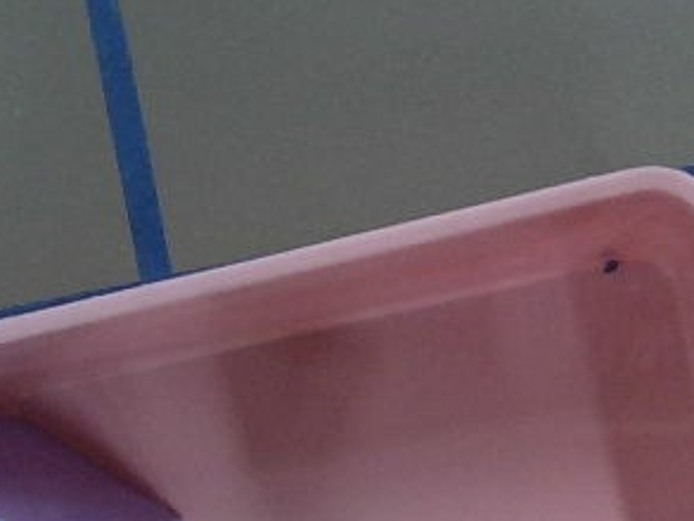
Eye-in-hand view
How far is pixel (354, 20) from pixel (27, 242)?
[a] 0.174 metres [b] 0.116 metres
b
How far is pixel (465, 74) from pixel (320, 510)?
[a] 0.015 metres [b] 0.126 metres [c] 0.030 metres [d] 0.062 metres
b
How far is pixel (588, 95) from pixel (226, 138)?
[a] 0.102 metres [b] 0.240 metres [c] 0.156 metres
a
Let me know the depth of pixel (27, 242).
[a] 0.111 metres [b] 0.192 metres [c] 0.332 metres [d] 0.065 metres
c
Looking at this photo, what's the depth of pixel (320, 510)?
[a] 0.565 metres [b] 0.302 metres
b
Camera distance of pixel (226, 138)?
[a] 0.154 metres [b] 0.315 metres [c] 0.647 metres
b
